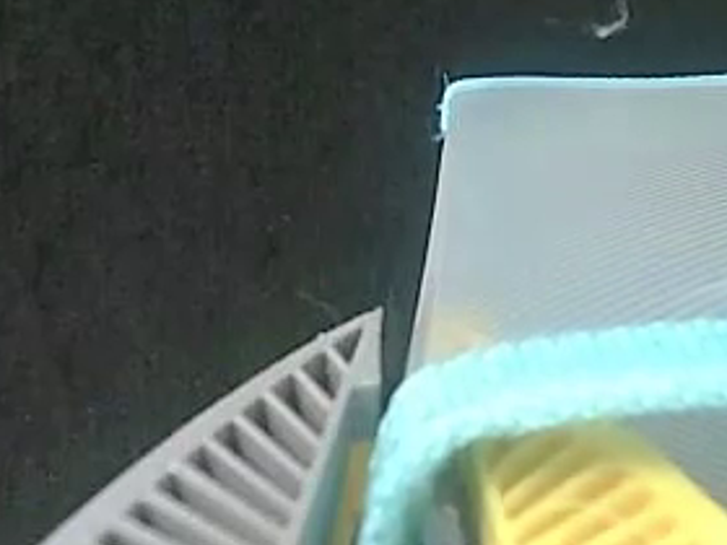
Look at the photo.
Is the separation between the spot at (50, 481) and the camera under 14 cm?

no

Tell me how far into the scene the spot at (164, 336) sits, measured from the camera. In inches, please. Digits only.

11.7

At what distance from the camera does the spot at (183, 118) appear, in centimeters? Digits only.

29.9

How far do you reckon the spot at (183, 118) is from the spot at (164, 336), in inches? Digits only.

2.1

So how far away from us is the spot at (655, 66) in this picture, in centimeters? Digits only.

28.0

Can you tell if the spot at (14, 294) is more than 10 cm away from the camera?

yes

